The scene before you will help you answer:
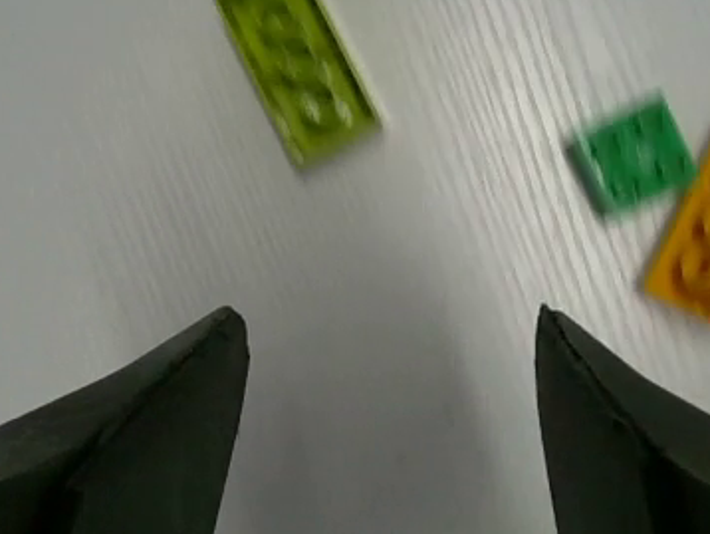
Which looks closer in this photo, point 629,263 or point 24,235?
point 629,263

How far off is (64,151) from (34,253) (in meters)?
0.04

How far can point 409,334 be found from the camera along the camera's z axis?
276 millimetres

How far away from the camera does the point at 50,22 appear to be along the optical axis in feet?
0.95

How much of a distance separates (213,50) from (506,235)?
0.12 m

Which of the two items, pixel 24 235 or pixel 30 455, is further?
pixel 24 235

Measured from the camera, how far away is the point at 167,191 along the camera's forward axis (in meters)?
0.28

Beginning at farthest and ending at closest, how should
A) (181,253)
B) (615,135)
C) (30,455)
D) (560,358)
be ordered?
(181,253) → (615,135) → (560,358) → (30,455)

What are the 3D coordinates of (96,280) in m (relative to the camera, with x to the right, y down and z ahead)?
(-0.093, 0.005, 0.290)

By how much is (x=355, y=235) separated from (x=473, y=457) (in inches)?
3.50

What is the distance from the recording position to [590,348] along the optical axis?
11.8 cm

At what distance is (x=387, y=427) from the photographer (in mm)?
278

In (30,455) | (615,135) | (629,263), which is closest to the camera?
(30,455)

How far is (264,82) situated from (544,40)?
98mm

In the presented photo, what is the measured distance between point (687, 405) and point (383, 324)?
0.19 metres

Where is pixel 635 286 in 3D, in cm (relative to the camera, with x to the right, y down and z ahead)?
(9.8, 0.7, 26.5)

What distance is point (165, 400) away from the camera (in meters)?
0.10

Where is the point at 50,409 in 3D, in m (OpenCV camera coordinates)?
(-0.037, 0.017, 0.098)

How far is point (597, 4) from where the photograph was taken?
0.26 metres

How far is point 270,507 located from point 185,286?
0.278 ft

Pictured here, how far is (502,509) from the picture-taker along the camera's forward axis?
0.27 m

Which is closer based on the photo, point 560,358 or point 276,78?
point 560,358

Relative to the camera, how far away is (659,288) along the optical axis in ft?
0.83
